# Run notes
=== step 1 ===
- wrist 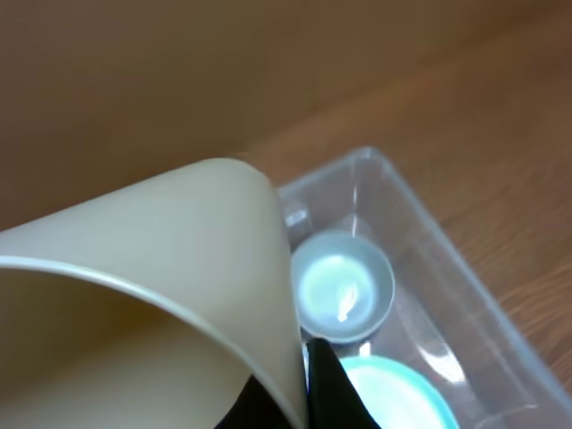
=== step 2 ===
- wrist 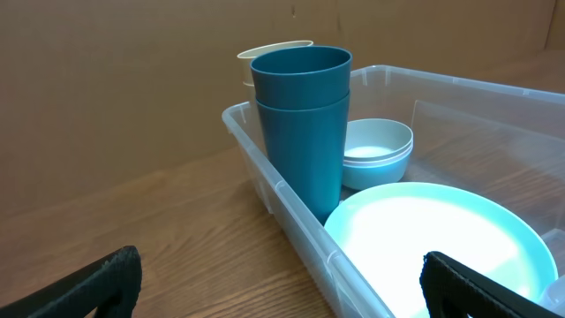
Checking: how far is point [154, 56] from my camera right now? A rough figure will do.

About 20 in

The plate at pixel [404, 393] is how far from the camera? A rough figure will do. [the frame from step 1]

About 16 in

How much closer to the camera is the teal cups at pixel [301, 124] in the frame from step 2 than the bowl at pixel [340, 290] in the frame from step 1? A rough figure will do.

9 in

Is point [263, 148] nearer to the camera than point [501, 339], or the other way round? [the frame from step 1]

Point [501, 339]

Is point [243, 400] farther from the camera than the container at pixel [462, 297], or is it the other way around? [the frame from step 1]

The container at pixel [462, 297]

